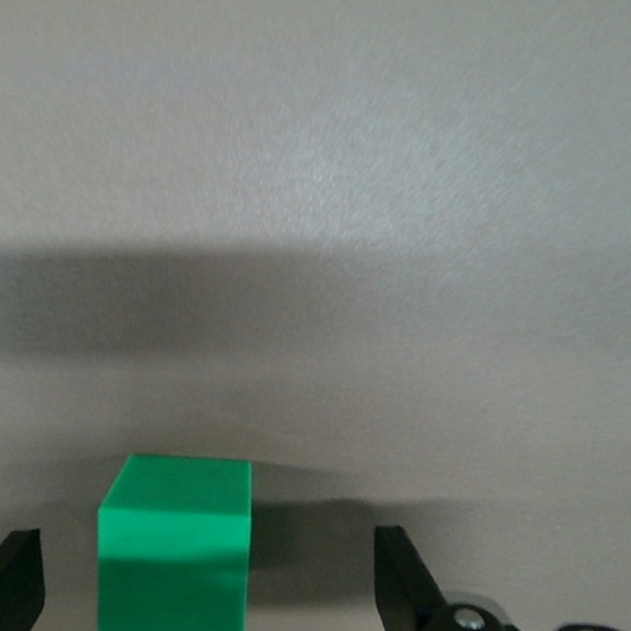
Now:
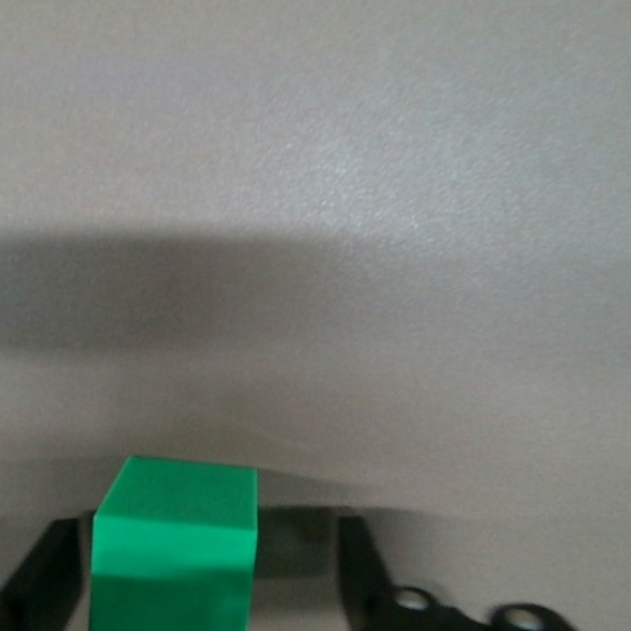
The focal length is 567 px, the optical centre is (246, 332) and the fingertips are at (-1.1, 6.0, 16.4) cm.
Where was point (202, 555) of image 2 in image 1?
[202, 539]
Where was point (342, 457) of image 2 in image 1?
[332, 447]
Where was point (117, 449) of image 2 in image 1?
[119, 448]
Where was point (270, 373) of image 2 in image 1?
[261, 370]
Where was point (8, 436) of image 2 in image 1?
[16, 439]
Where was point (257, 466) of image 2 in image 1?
[252, 459]
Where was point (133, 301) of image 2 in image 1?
[128, 309]
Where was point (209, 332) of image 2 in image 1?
[201, 335]
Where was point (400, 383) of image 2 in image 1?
[383, 375]
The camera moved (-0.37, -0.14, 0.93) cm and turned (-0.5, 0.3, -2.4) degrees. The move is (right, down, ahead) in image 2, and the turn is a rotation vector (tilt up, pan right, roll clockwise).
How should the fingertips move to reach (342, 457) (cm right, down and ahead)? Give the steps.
Match in image 1: (332, 447)
Lens distortion: small
Without the rotation = (332, 447) rotated by (0.5, -0.3, 2.4) degrees = (324, 445)
Parallax in x = 324 - 342 = -18 px
Pixels from centre = 324 - 246 = 78 px
Depth = (focal length * move right - pixels from centre * move ahead) / parallax = (567 * (-0.37) - 78 * 0.93) / (-18) = (-209.79 - 72.54) / (-18) = -282.33 / (-18) = 15.7 cm
Right of the camera = (x - centre x) * depth / focal length = (342 - 246) * 15.7 / 567 = 2.7 cm
Down from the camera = (y - centre y) * depth / focal length = (457 - 332) * 15.7 / 567 = 3.5 cm
Offset = (right, down, depth) - fingertips = (2.7, 3.5, 15.7) - (-1.1, 6.0, 16.4) = (3.8, -2.5, -0.7) cm
Would the fingertips close on that exact spot? no
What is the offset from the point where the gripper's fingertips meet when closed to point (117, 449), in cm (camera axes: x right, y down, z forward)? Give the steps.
Match in image 1: (119, 448)
Lens distortion: small
Without the rotation = (119, 448) rotated by (0.5, -0.3, 2.4) degrees = (111, 438)
Parallax in y = 438 - 449 = -11 px
Pixels from centre = 438 - 332 = 106 px
Depth = (focal length * move down - pixels from centre * move ahead) / parallax = (567 * (-0.14) - 106 * 0.93) / (-11) = (-79.38 - 98.58) / (-11) = -177.96 / (-11) = 16.2 cm
Right of the camera = (x - centre x) * depth / focal length = (117 - 246) * 16.2 / 567 = -3.7 cm
Down from the camera = (y - centre y) * depth / focal length = (449 - 332) * 16.2 / 567 = 3.3 cm
Offset = (right, down, depth) - fingertips = (-3.7, 3.3, 16.2) - (-1.1, 6.0, 16.4) = (-2.6, -2.7, -0.2) cm
Would the fingertips close on that exact spot? no
